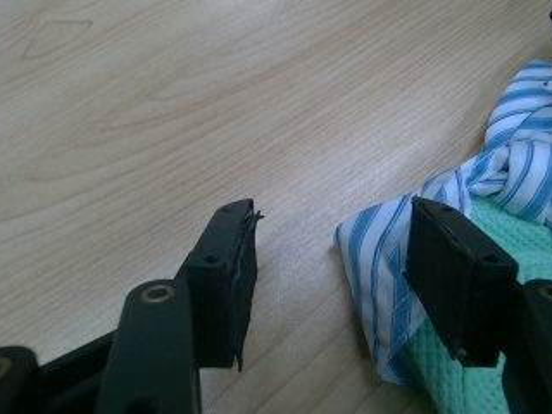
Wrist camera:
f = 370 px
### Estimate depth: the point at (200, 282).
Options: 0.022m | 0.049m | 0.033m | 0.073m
0.073m

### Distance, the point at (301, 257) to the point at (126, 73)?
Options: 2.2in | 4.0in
4.0in

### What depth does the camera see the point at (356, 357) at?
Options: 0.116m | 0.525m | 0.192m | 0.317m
0.116m

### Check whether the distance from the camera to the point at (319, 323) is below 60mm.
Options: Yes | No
No

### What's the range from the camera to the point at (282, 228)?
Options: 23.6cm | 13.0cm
13.0cm

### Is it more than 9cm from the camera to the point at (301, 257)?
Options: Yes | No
Yes

